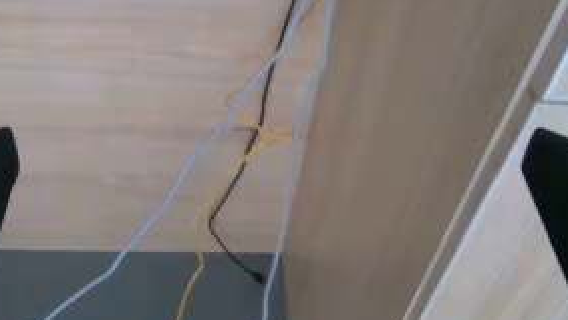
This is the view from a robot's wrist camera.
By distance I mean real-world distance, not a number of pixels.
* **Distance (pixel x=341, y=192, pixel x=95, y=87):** 40.7cm
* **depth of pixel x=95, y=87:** 99.5cm
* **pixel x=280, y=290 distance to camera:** 123.1cm
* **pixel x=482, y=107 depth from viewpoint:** 47.1cm
